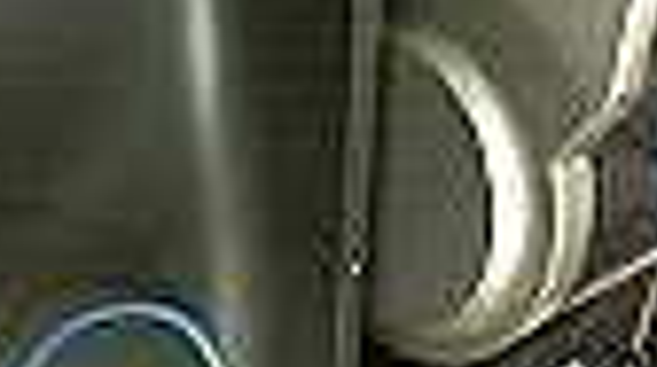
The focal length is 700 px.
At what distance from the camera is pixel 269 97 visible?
22.0cm

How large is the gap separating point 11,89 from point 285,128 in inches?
3.24

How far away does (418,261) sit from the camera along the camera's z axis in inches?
8.84

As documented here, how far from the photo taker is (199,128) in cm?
22.2

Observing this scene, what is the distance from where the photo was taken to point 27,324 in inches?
7.68

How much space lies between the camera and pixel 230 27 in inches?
8.47

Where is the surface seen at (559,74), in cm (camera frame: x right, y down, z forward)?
(5.9, -2.8, 18.5)

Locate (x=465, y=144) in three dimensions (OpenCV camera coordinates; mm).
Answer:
(38, -11, 201)

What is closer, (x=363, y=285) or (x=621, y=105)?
(x=621, y=105)

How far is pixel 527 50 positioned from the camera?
0.620ft

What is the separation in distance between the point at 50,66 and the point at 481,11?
119 mm

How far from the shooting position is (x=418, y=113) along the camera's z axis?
210 millimetres

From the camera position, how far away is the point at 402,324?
23.7cm

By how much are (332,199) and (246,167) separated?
0.101 ft

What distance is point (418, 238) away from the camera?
223 millimetres

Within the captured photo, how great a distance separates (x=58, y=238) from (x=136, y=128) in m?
0.039

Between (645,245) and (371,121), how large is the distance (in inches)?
3.99

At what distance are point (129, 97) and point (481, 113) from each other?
101 mm

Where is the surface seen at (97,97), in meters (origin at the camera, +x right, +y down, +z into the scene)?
(-0.067, -0.025, 0.197)

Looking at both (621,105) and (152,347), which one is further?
(152,347)

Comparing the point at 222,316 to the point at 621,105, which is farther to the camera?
the point at 222,316
